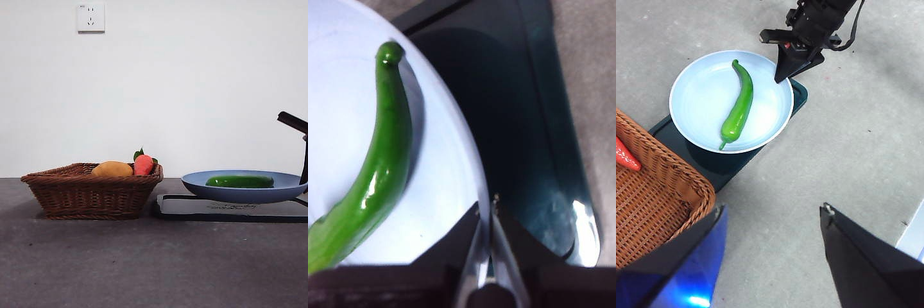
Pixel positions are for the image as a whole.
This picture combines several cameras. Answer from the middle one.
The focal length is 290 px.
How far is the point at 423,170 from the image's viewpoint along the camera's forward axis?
0.517 ft

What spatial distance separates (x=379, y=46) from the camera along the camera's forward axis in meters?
0.141

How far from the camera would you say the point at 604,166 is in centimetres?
13.4

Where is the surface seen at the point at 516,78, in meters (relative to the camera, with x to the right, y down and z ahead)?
(0.028, -0.039, 0.148)

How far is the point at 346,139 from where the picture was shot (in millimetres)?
185

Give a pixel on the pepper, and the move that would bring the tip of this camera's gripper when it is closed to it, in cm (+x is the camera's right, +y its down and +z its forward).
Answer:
(373, 180), offset (-5.7, -1.2, 2.1)

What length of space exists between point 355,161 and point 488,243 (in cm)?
10.7

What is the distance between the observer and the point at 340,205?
173 millimetres

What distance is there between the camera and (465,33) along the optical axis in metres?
0.159

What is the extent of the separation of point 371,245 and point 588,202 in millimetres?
136

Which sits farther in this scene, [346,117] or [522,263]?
[346,117]

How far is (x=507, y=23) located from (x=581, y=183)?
0.088m

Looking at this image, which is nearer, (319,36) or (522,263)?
(522,263)

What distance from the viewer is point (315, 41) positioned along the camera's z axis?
6.62 inches

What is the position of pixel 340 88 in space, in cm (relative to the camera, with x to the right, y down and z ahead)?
(-6.9, -3.8, 17.4)

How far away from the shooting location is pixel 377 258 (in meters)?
0.192

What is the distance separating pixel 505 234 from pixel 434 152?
6.6 cm

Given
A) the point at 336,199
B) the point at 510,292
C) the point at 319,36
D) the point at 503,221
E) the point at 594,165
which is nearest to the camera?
the point at 510,292
